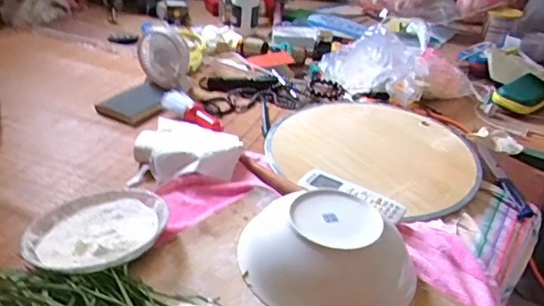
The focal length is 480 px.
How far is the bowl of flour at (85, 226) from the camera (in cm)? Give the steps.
Edges: (20, 251), (168, 214)
True size ≈ 19.9 cm
Apparent size = √((168 − 20)² + (251 − 214)²) = 153 px
Depth = focal length × true size ÷ apparent size = 480 × 19.9 ÷ 153 = 62.4 cm
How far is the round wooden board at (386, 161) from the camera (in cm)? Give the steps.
Edges: (277, 122), (476, 193)
True size ≈ 36.2 cm
Apparent size = √((476 − 277)² + (193 − 122)²) = 211 px
Depth = focal length × true size ÷ apparent size = 480 × 36.2 ÷ 211 = 82.4 cm
